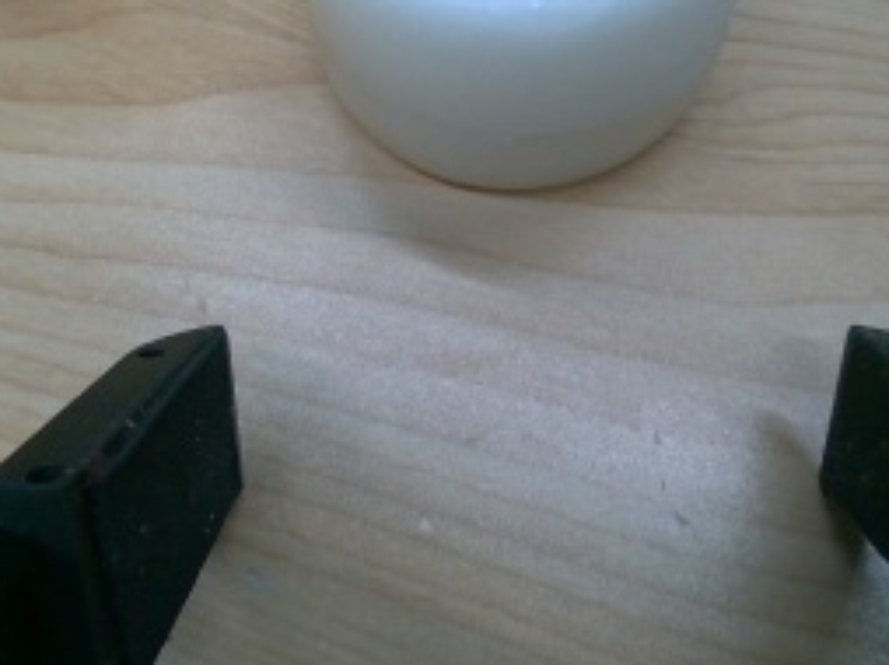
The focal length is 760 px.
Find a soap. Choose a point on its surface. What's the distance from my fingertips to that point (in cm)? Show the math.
Where the fingertips would meet: pixel (527, 386), depth ≈ 11.2 cm
Soap: pixel (516, 36), depth ≈ 9.6 cm
Forward = object depth - fingertip depth = 9.6 - 11.2 = -1.6 cm
Right of the fingertips ≈ -0.3 cm
Down from the fingertips ≈ -4.5 cm
Distance = √(forward² + right² + down²) = √((-1.6)² + (-0.3)² + (-4.5)²) = 4.8 cm
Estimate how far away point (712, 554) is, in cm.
10.0
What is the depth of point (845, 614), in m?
0.097
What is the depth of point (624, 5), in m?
0.095
